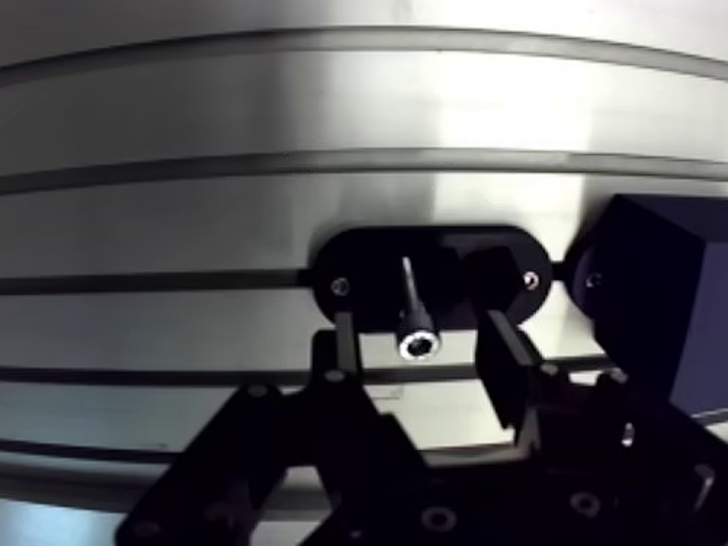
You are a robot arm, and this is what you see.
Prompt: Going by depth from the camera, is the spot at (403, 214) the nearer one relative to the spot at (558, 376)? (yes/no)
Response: No

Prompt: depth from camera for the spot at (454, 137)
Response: ~22.0 cm

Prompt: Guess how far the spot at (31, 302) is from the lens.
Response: ~23.3 cm

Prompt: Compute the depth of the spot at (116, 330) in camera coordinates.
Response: ~24.1 cm

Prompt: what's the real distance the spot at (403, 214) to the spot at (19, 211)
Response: ~17.2 cm

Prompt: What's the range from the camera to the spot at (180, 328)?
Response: ~24.3 cm

